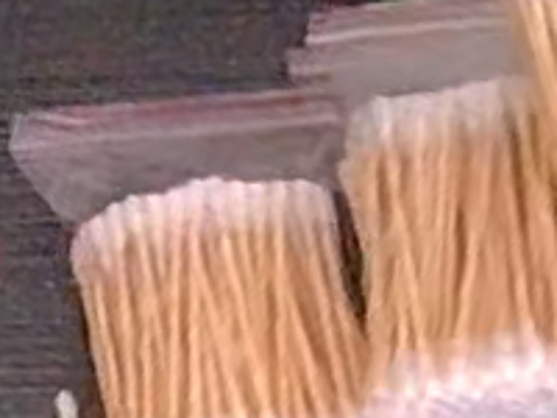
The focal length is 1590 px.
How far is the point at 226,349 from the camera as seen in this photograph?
345mm

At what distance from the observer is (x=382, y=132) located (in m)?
0.348

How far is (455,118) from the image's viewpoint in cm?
34.3

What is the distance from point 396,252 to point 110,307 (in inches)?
2.57

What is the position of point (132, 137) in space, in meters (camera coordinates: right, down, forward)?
(-0.035, -0.017, 0.383)

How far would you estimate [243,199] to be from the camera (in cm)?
36.3

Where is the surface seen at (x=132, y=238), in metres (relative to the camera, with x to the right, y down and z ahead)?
(-0.033, 0.007, 0.357)

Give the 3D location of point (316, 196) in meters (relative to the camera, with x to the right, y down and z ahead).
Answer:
(0.008, -0.003, 0.366)

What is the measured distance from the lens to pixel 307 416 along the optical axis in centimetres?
34.0

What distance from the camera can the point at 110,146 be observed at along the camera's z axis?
381 mm

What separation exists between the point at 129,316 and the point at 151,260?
0.014 m

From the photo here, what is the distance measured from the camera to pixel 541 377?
316 millimetres

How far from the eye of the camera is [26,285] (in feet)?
1.303

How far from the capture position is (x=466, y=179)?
0.339 meters
